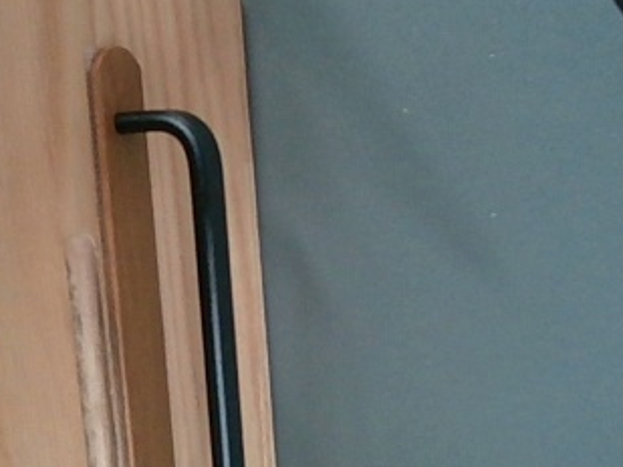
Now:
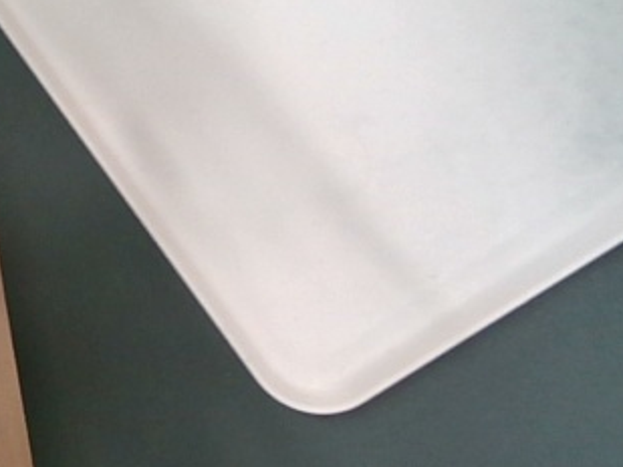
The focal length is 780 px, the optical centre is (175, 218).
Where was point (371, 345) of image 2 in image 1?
out of view
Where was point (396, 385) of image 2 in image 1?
out of view
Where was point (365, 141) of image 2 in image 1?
out of view
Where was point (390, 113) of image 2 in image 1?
out of view
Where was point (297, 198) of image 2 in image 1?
out of view
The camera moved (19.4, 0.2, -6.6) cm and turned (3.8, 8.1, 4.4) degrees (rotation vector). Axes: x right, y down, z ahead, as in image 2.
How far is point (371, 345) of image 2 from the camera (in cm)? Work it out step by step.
Match in image 1: out of view, so can't triangulate
Estimated depth ~ 35.9 cm
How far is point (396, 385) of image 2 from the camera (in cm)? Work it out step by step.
Match in image 1: out of view, so can't triangulate
Estimated depth ~ 35.9 cm
